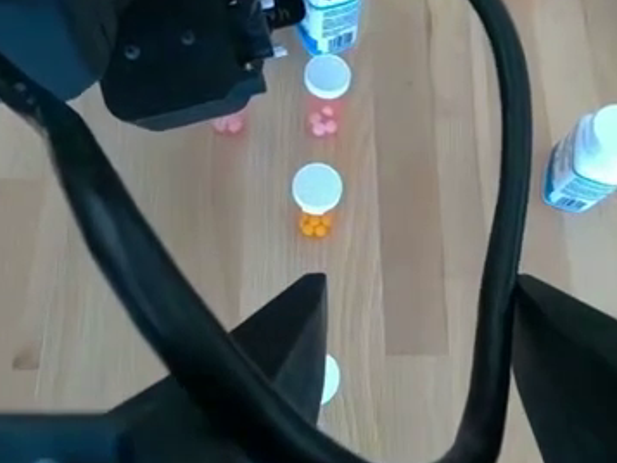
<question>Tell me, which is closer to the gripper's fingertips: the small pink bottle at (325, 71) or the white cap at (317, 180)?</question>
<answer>The white cap</answer>
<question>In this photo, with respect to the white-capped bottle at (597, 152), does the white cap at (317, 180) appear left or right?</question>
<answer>Left</answer>
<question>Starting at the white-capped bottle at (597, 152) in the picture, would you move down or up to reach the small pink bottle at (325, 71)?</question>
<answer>Up</answer>
